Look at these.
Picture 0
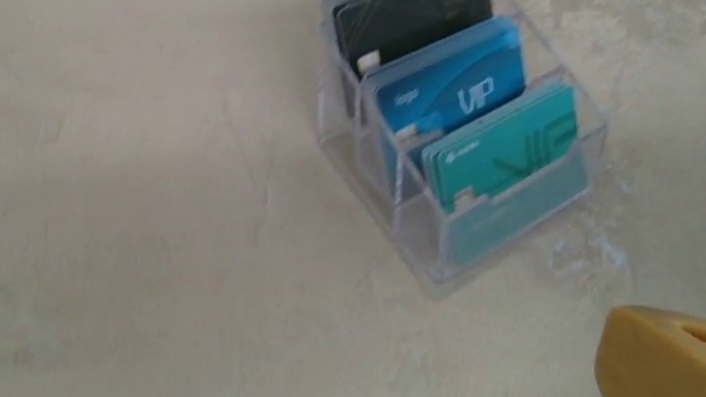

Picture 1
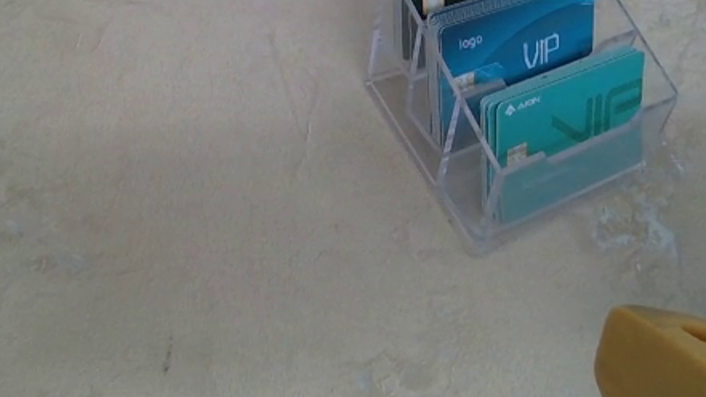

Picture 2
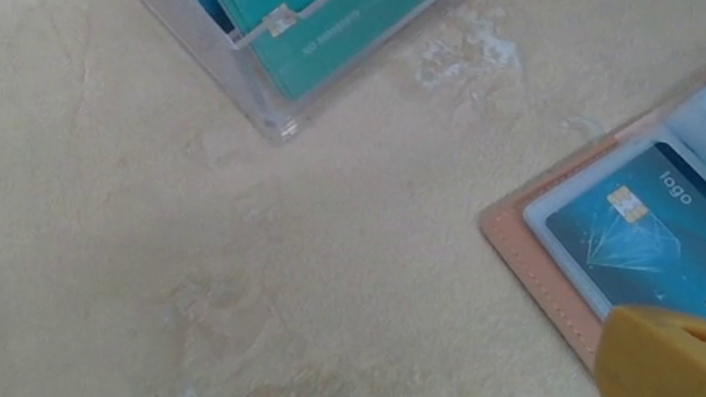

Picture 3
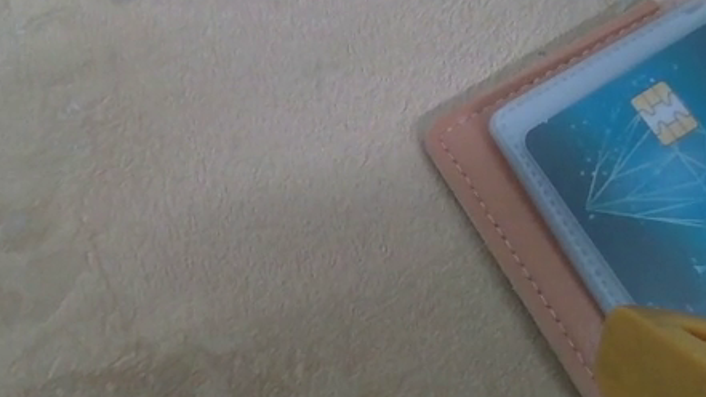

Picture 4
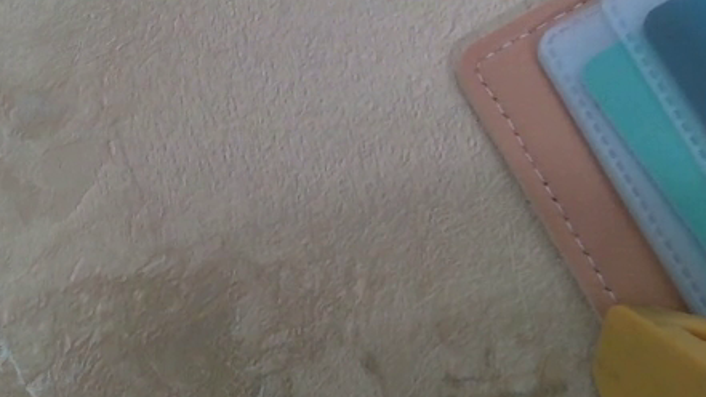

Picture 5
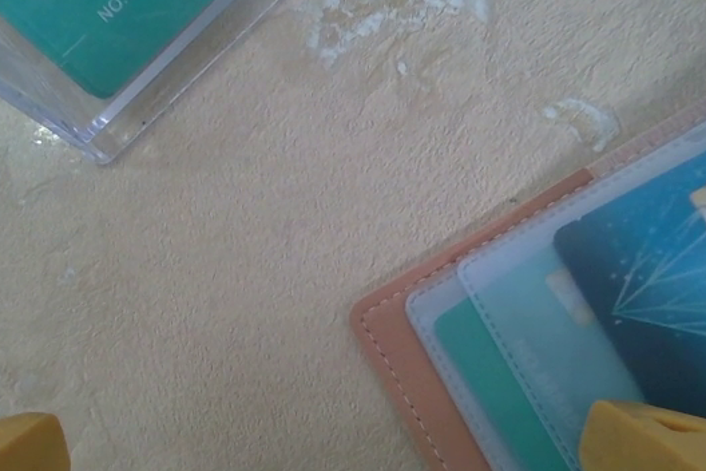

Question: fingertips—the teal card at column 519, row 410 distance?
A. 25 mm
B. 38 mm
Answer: B

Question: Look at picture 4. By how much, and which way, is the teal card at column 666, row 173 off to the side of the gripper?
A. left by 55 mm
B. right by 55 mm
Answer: B

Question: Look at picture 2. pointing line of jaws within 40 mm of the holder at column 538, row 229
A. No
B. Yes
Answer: A

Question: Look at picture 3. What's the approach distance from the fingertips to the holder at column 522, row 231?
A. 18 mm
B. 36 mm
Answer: B

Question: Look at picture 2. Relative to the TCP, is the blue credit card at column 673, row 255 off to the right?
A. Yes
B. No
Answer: A

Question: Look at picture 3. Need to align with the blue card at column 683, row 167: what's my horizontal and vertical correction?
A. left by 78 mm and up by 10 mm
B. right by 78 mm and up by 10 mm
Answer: B

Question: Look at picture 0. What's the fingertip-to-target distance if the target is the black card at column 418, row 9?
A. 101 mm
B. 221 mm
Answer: B

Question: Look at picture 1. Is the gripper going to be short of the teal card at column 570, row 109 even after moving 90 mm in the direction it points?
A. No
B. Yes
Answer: B

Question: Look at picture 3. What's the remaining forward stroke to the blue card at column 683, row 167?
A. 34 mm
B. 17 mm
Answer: A

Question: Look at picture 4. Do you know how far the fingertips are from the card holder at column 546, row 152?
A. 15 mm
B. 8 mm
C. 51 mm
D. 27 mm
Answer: C

